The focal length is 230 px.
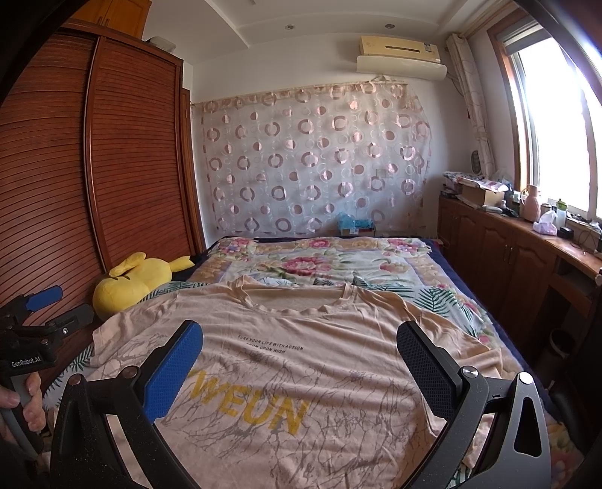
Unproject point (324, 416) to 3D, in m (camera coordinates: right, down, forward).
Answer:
(0.026, 0.171, 0.206)

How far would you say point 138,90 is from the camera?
75.9 cm

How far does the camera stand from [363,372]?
0.26 meters

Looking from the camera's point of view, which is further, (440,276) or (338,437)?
(440,276)

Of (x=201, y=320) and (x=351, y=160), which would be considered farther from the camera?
(x=351, y=160)

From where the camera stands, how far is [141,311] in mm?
419

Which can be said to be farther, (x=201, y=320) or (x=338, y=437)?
(x=201, y=320)

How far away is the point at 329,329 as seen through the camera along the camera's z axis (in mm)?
342

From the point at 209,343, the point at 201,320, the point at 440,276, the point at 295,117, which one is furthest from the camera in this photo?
the point at 295,117

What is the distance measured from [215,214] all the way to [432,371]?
99.28 inches

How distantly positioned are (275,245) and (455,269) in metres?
1.50

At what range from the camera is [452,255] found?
5.693ft

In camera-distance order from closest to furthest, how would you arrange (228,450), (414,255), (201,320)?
(228,450)
(201,320)
(414,255)

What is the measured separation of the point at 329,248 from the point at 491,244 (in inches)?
44.60

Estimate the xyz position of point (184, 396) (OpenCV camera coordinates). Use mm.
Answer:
(-146, 177, 231)

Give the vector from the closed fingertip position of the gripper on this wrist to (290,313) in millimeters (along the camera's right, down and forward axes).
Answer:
(-18, 61, 265)

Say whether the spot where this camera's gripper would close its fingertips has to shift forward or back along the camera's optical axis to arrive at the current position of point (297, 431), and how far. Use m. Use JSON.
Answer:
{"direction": "forward", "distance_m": 0.060}

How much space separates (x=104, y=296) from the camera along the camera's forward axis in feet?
1.98

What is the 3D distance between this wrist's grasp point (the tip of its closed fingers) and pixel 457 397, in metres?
0.09

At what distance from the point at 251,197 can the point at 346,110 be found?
125.9 cm

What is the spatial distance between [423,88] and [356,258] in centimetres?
187.2

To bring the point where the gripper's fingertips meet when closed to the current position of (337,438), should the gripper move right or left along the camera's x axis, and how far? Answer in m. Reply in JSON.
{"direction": "right", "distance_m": 0.036}

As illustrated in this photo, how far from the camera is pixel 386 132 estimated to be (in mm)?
1810

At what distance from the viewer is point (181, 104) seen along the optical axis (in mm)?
1138

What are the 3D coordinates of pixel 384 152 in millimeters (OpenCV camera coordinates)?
(775, -955, 1883)

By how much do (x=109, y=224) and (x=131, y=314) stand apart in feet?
2.13

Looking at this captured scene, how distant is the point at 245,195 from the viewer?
87.99 inches
